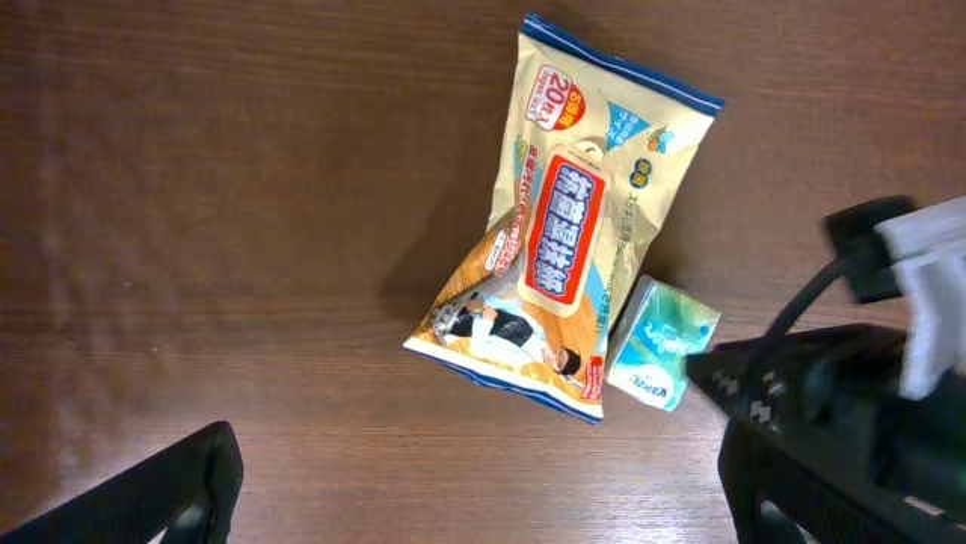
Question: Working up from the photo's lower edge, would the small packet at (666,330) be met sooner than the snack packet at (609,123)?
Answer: yes

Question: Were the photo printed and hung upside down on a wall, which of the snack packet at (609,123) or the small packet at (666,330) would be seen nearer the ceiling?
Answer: the small packet

